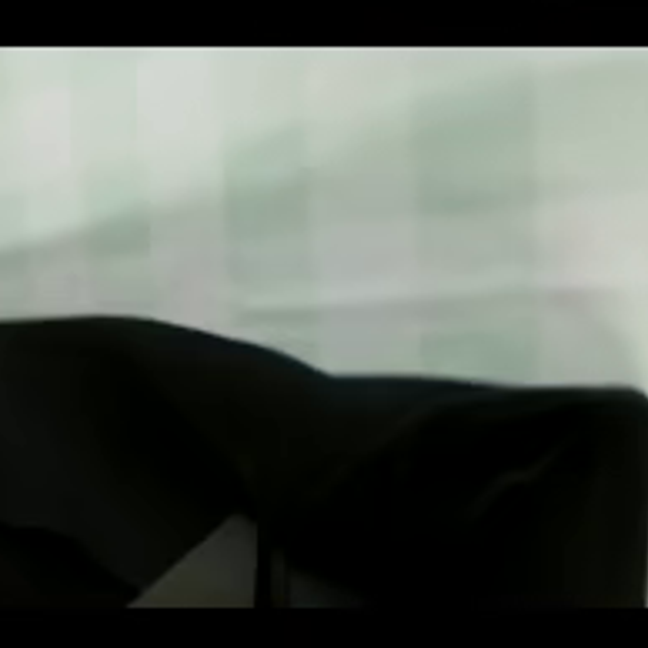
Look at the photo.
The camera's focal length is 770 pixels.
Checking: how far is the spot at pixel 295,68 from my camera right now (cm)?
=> 27.7 cm
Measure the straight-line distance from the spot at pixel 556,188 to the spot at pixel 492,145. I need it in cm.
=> 2.4 cm
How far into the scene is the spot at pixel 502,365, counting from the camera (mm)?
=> 247 mm
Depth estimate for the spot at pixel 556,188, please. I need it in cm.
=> 23.5 cm
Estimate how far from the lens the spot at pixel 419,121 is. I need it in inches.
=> 10.0 in
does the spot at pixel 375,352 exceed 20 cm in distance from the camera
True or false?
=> true
